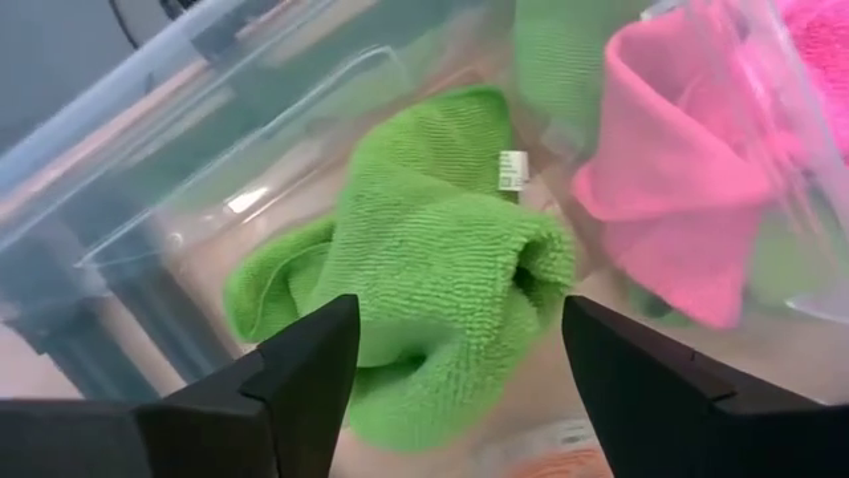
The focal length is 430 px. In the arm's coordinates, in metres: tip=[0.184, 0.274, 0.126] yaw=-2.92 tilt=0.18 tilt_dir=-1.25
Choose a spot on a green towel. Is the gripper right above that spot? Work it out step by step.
Green towel: pixel (453, 260)
Where the gripper would land: (460, 286)
Gap right in the picture ≈ -0.003 m
Gap up in the picture ≈ 0.007 m
Picture right, in the arm's axes = (cos(yaw), sin(yaw)) = (cos(-2.92), sin(-2.92)) = (-0.976, -0.220)
Picture up, in the arm's axes = (-sin(yaw), cos(yaw)) = (0.220, -0.976)
Move = gap right * picture right + gap up * picture up = -0.003 * (-0.976, -0.220) + 0.007 * (0.220, -0.976) = (0.004, -0.006) m
Target = tip + move = (0.184, 0.274) + (0.004, -0.006) = (0.188, 0.268) m
Distance to move = sqrt(0.004^2 + (-0.006)^2) = 0.007 m
Lined up (within 0.02 m)? 0.007 < 0.02, so yes
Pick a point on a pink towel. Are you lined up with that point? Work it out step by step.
Pink towel: pixel (677, 185)
Where the gripper would land: (460, 286)
Gap right in the picture ≈ 0.095 m
Gap up in the picture ≈ 0.030 m
Picture right, in the arm's axes = (cos(yaw), sin(yaw)) = (cos(-2.92), sin(-2.92)) = (-0.976, -0.220)
Picture up, in the arm's axes = (-sin(yaw), cos(yaw)) = (0.220, -0.976)
Move = gap right * picture right + gap up * picture up = 0.095 * (-0.976, -0.220) + 0.030 * (0.220, -0.976) = (-0.086, -0.050) m
Target = tip + move = (0.184, 0.274) + (-0.086, -0.050) = (0.098, 0.224) m
Distance to move = sqrt((-0.086)^2 + (-0.050)^2) = 0.099 m
Lined up (within 0.02 m)? 0.099 >= 0.02, so no
